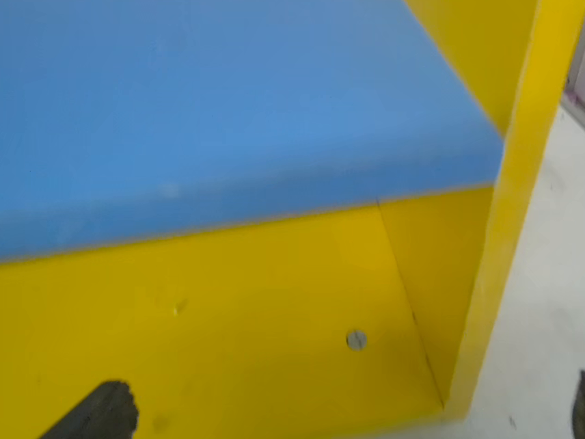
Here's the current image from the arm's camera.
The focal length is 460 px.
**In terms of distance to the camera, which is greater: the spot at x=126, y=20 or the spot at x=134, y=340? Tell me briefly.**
The spot at x=134, y=340 is the farther one.

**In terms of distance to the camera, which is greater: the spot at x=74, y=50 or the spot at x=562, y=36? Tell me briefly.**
The spot at x=74, y=50 is the farther one.

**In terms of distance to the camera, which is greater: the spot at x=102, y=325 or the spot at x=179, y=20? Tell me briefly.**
The spot at x=102, y=325 is the farther one.

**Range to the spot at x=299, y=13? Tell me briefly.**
The spot at x=299, y=13 sits about 6.8 in away.

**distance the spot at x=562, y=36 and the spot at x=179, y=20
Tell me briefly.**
~5.4 in

